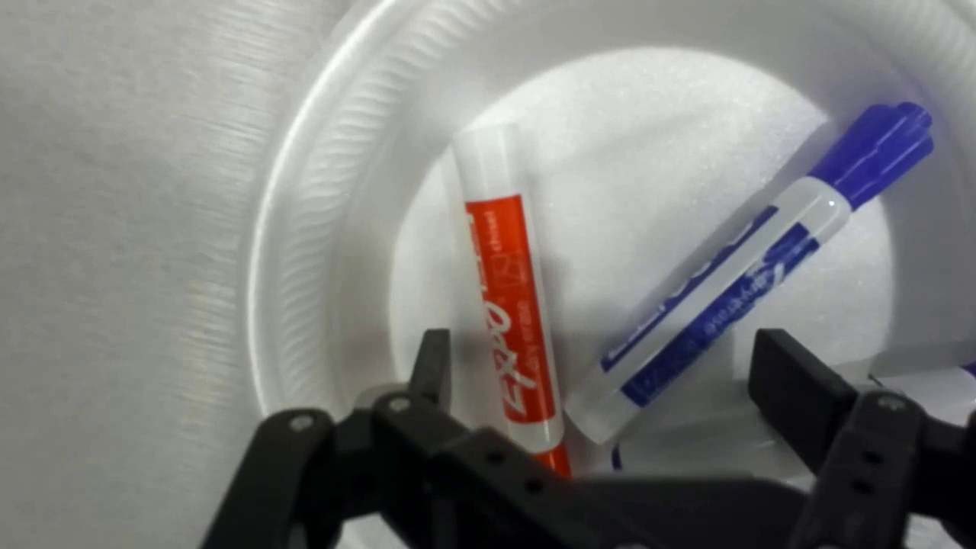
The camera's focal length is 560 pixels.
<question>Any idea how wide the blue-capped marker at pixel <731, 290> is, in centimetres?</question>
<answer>1.6 cm.</answer>
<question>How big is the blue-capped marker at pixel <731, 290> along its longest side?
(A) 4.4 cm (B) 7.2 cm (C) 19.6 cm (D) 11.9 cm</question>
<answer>(D)</answer>
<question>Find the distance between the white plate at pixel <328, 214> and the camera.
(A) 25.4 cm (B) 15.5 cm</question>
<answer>(B)</answer>
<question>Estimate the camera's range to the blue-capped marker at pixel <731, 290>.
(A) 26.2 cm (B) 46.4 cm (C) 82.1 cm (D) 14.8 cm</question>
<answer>(D)</answer>
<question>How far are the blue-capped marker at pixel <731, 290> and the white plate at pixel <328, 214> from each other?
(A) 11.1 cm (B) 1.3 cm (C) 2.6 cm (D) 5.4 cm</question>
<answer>(A)</answer>
